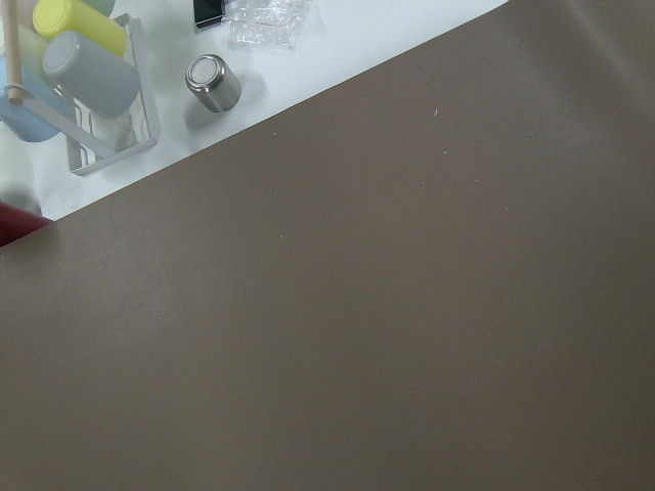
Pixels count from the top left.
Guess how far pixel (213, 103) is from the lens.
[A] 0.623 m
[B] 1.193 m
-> [A]
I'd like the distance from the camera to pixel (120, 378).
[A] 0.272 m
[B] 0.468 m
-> [B]
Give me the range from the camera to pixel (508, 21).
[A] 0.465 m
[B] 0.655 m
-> [A]
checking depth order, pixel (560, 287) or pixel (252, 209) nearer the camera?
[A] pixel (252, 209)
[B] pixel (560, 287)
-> [B]
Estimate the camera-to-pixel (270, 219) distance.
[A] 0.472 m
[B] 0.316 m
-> [A]
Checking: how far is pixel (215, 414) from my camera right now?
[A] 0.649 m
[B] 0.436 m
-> [B]
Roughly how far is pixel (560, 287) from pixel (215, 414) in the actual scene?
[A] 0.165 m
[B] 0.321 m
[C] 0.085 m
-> [B]
